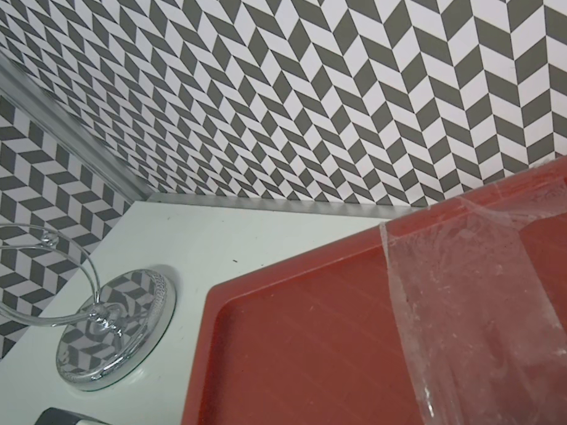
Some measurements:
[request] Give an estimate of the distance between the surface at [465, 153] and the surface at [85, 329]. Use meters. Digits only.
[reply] 0.532
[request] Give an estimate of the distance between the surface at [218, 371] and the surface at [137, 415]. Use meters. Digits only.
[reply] 0.430
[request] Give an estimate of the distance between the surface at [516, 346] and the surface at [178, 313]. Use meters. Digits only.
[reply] 0.544
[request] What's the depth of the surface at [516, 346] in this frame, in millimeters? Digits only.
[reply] 107
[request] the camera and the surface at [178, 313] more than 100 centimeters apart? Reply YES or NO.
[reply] NO
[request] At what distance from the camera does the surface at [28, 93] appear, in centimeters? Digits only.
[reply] 80.0
